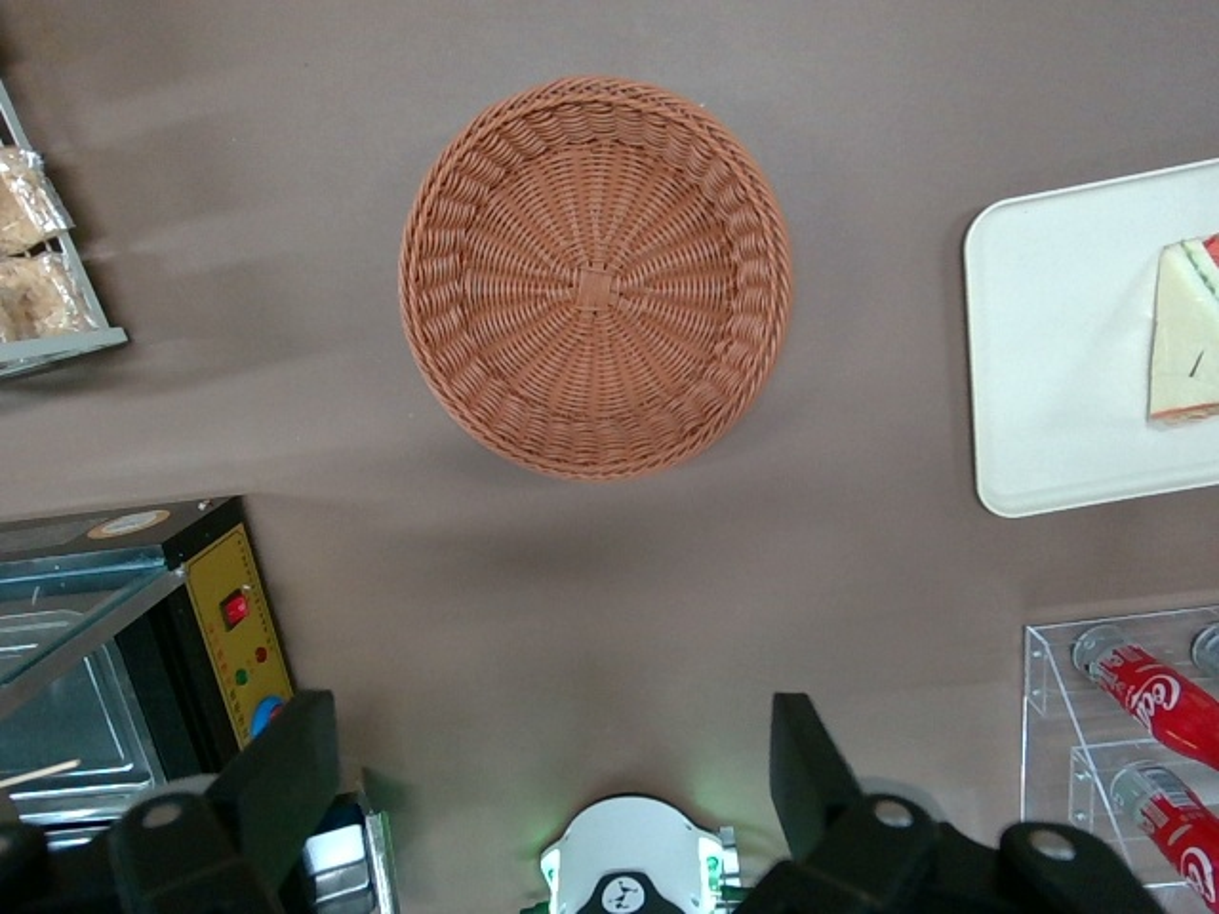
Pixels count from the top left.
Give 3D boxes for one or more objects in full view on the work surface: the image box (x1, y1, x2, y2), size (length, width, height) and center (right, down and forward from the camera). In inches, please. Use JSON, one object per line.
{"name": "round wicker basket", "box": [400, 78, 790, 480], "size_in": [11.2, 11.1, 2.4], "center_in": [-0.4, -5.1, 22.7]}

